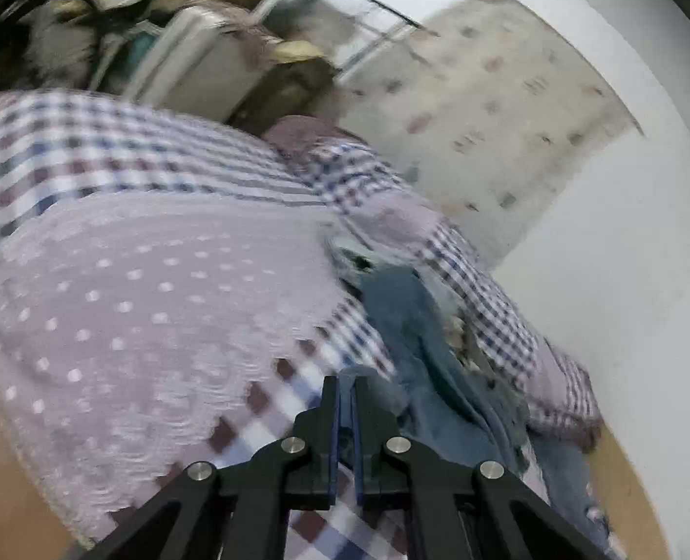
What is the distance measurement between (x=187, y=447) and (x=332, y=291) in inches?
14.44

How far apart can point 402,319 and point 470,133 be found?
1203 mm

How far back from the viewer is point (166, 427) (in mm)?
150

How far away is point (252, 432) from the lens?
18.9 cm

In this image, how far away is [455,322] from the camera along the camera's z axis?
2.319 ft

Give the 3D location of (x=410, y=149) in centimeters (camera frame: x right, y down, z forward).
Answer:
(31.5, -63.8, 134.4)

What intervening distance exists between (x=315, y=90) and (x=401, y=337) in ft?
4.258

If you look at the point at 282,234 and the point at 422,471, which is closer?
the point at 422,471

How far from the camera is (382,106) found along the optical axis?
132.9 cm

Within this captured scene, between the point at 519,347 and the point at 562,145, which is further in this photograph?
the point at 562,145

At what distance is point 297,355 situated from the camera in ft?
0.918

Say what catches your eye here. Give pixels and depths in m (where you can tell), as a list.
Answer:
- white wall (640, 263)
- dotted lilac cover (118, 311): 0.169 m
- garment (426, 360): 0.503 m

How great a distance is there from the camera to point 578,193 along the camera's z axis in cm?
113.9

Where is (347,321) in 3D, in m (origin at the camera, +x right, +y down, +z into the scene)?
(0.004, 0.062, 0.445)

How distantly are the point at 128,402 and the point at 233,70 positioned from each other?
3.758 ft

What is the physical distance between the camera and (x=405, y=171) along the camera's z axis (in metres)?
1.366

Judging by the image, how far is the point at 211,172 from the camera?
422mm

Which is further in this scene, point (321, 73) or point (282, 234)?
point (321, 73)
